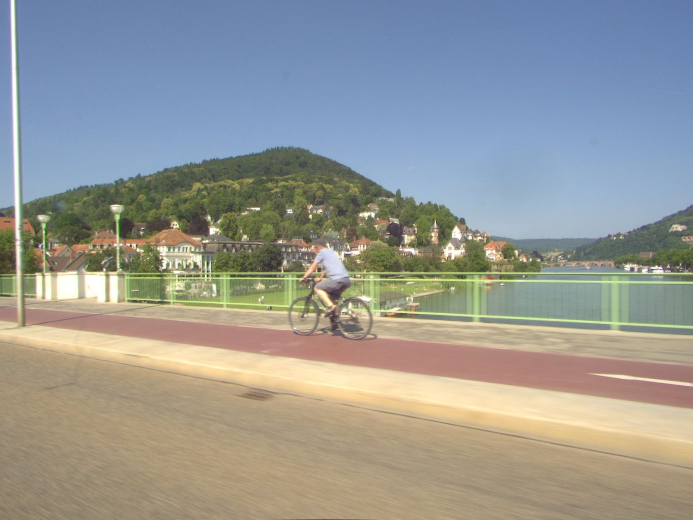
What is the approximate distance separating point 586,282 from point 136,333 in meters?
8.97

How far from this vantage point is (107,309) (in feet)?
42.6

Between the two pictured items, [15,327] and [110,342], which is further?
[15,327]

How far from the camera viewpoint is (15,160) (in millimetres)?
9570

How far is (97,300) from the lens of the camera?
16.2 metres

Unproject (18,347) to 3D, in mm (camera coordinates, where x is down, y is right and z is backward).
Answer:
(1665, -6499, -8067)

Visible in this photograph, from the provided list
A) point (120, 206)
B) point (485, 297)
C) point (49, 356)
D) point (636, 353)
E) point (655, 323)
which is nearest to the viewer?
point (636, 353)

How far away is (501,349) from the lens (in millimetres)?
6755

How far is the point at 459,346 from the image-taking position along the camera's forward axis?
274 inches

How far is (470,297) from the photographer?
937 cm

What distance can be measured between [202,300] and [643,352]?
37.1ft

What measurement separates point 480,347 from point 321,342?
2.62 meters

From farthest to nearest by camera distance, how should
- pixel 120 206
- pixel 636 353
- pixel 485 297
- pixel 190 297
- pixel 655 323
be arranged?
pixel 120 206 > pixel 190 297 > pixel 485 297 > pixel 655 323 > pixel 636 353

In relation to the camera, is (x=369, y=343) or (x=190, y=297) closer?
(x=369, y=343)

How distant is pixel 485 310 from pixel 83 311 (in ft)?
37.2

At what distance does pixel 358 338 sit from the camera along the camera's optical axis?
290 inches

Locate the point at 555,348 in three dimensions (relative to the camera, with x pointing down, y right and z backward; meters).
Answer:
(1.32, 3.21, -6.72)

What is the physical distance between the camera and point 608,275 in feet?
26.9

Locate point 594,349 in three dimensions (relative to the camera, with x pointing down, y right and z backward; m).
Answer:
(1.34, 3.80, -6.74)

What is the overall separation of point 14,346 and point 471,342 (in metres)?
8.86

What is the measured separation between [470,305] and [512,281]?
1005mm

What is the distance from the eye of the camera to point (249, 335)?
26.9 feet
